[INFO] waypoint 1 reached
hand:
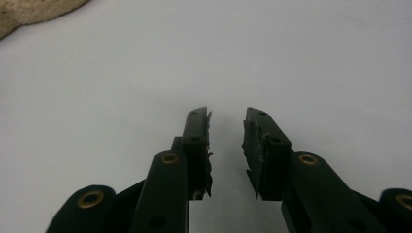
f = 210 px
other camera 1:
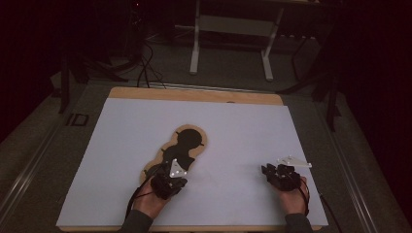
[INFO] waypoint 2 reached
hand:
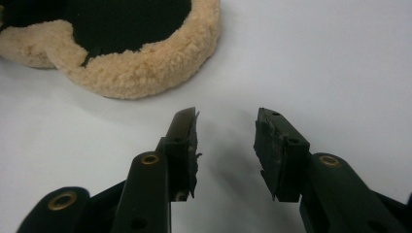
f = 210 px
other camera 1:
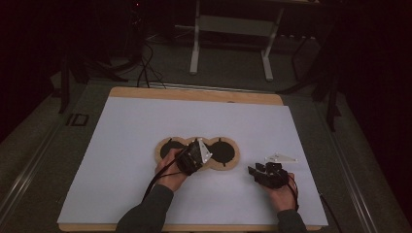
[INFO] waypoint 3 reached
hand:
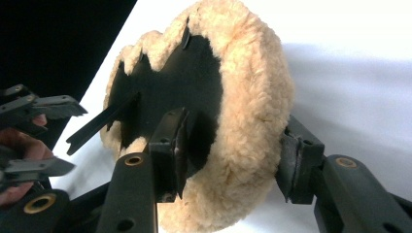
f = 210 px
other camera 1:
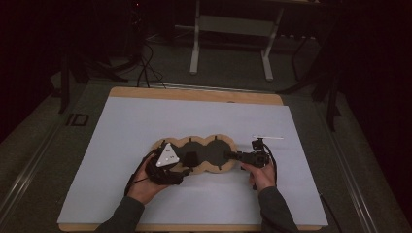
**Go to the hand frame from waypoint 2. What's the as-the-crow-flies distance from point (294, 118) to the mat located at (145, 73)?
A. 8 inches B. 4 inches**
B. 4 inches

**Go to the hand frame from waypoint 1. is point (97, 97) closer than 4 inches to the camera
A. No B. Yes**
A. No

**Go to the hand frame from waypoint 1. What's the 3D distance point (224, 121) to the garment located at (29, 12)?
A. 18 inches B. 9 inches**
B. 9 inches

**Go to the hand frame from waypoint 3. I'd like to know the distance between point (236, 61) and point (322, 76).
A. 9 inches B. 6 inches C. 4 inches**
C. 4 inches

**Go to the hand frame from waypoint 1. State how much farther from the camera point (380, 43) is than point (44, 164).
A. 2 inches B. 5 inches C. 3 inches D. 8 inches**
A. 2 inches

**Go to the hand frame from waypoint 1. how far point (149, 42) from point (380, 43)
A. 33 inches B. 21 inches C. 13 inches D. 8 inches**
D. 8 inches

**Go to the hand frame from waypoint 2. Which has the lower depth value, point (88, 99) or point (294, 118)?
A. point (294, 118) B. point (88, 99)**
A. point (294, 118)

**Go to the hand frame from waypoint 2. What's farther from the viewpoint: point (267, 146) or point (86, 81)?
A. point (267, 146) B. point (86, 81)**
B. point (86, 81)

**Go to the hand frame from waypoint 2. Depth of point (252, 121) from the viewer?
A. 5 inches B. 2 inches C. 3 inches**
A. 5 inches

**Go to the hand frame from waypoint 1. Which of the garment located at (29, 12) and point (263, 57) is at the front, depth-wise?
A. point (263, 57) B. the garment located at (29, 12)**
A. point (263, 57)

